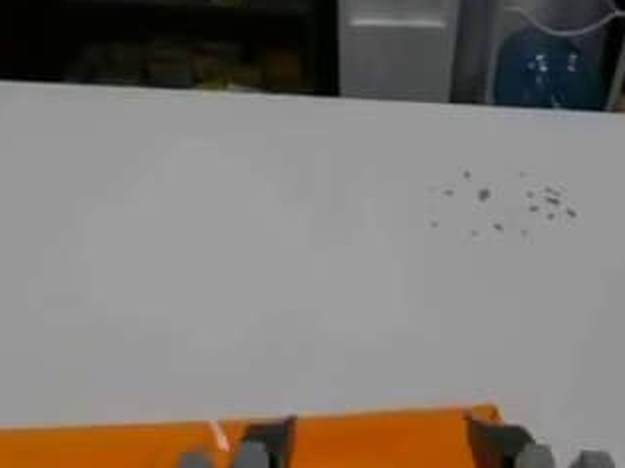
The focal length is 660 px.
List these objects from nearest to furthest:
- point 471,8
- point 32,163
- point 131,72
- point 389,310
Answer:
point 389,310 → point 32,163 → point 471,8 → point 131,72

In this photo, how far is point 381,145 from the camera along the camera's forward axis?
1.955 feet

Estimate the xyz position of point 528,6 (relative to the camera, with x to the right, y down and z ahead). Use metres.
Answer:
(0.625, -0.650, 1.900)

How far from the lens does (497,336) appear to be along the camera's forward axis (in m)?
0.418

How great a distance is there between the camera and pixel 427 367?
40.1 centimetres

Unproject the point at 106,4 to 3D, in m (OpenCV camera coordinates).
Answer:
(-0.549, -0.608, 1.832)

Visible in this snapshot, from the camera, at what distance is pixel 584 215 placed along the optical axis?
0.508 m

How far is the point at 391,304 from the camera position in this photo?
444 millimetres

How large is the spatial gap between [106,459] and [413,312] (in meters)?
0.212

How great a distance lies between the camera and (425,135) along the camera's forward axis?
60.8cm

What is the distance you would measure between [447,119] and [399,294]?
239 millimetres

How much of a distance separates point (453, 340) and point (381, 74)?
4.592 ft

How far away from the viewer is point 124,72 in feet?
6.776

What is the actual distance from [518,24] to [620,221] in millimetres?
1332

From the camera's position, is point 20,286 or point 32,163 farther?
point 32,163

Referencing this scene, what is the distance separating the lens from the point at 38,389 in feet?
1.321

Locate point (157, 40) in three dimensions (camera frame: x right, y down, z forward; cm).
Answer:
(-47.6, -59.4, 210.7)

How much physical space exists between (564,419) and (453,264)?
144 millimetres

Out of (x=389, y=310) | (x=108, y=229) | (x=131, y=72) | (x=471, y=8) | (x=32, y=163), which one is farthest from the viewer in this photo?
(x=131, y=72)

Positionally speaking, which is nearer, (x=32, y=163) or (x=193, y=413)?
(x=193, y=413)

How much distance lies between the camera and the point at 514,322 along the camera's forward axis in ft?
1.400

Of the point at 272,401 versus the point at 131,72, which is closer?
the point at 272,401

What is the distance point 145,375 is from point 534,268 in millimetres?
278
